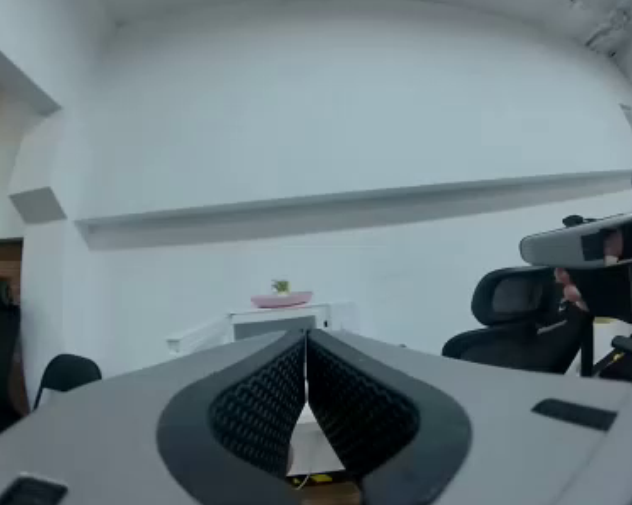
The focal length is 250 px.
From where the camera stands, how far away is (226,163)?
117.6cm

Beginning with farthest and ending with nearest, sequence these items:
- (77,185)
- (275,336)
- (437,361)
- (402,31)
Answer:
(402,31)
(77,185)
(275,336)
(437,361)

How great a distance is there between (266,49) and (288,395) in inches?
69.98

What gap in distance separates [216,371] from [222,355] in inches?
0.52

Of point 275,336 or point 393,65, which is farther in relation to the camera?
point 393,65

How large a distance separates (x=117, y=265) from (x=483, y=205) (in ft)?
7.226

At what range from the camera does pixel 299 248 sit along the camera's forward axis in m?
1.328

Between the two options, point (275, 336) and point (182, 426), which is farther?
point (275, 336)

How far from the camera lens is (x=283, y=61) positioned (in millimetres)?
1258

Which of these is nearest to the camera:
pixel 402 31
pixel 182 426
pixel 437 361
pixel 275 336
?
pixel 182 426

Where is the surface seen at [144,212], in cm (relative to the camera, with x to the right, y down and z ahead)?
(-87.0, -17.5, 113.8)

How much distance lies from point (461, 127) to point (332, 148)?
0.814 m

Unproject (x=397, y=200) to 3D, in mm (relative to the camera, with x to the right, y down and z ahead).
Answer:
(458, -280, 1380)

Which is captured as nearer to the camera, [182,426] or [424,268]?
[182,426]

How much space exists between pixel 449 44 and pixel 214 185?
75.20 inches

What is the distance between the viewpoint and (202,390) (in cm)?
6.6

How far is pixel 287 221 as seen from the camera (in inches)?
52.55

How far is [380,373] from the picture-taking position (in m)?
0.078

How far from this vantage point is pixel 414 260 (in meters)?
1.362

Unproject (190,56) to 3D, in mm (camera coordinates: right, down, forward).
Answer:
(-816, -1235, 1230)

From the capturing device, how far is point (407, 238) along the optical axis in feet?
4.490

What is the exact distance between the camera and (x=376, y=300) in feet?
4.381

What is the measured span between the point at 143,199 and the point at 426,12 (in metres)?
2.429
